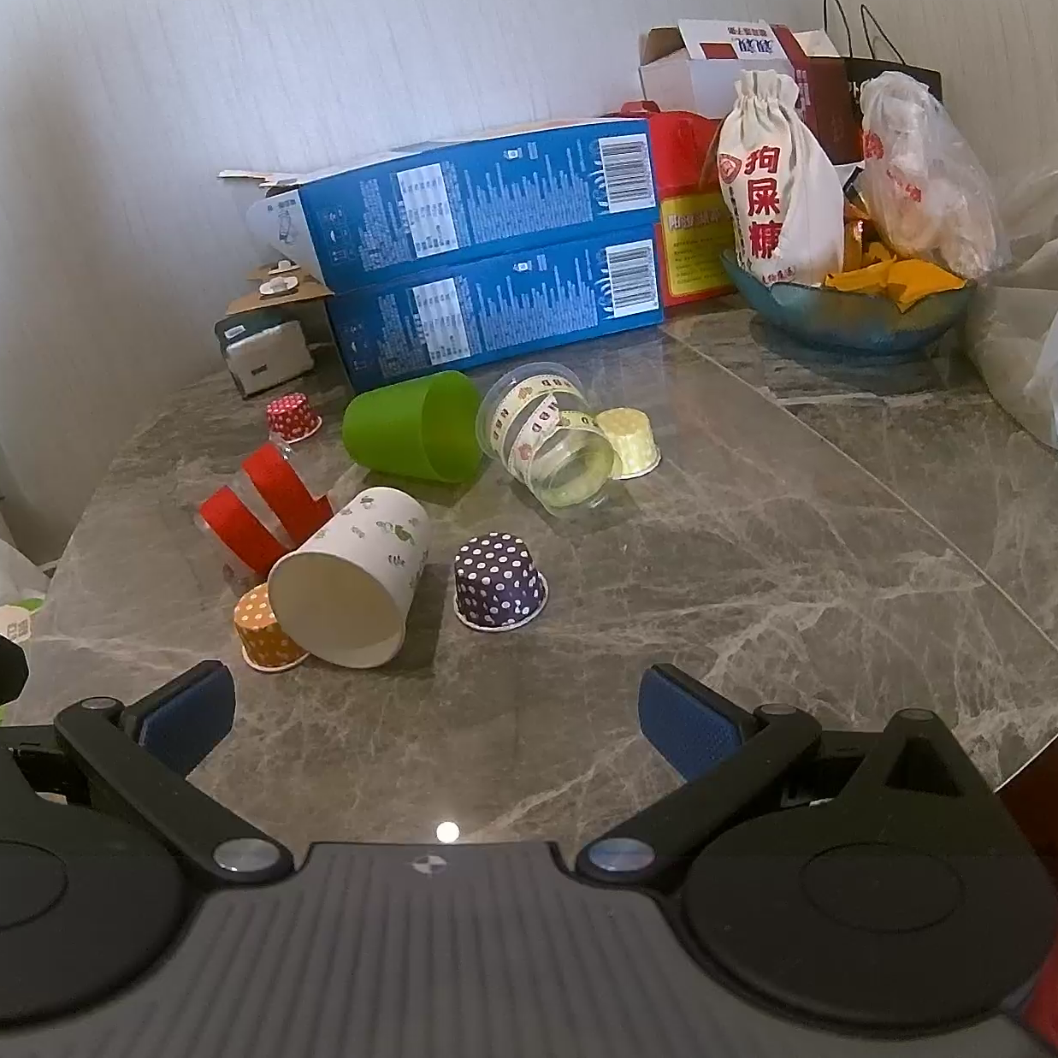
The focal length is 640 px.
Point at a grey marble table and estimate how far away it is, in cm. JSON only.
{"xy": [746, 563], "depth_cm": 30.6}
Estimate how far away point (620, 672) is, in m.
0.27
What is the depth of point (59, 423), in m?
0.77
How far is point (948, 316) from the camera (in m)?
0.36
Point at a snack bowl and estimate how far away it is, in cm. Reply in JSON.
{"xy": [848, 306], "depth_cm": 38.2}
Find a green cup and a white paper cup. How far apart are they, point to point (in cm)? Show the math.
Green cup: at (416, 439), depth ≈ 39.2 cm
White paper cup: at (352, 584), depth ≈ 28.5 cm
Difference across the image ≈ 8.2 cm
Depth difference = 39.2 - 28.5 = 10.7 cm
Distance = √(difference across the image² + depth difference²) = √(8.2² + 10.7²) = 13.5 cm
